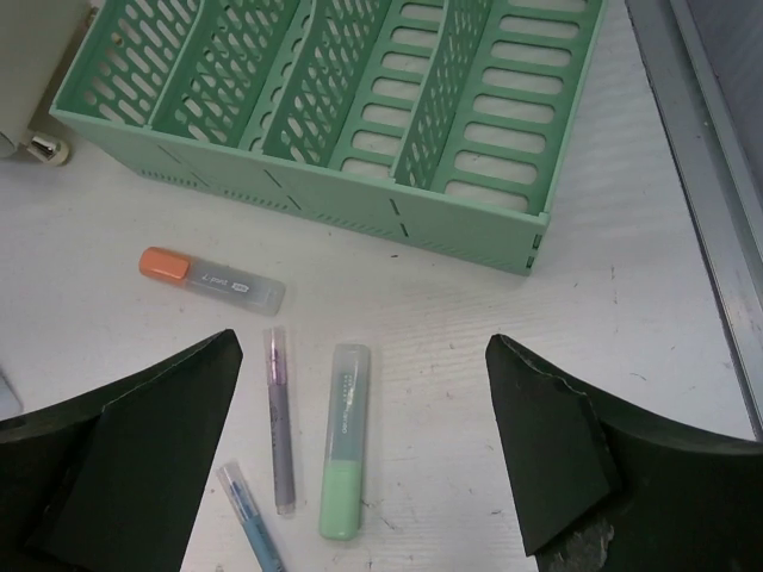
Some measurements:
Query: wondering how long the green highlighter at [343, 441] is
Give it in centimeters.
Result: 11.8 cm
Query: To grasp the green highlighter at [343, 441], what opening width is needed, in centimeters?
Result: 2.4 cm
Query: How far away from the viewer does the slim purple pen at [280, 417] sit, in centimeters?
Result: 31.1 cm
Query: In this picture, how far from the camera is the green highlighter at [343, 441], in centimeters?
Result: 29.1 cm
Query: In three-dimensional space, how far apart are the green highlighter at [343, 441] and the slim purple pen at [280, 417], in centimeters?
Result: 4.9 cm
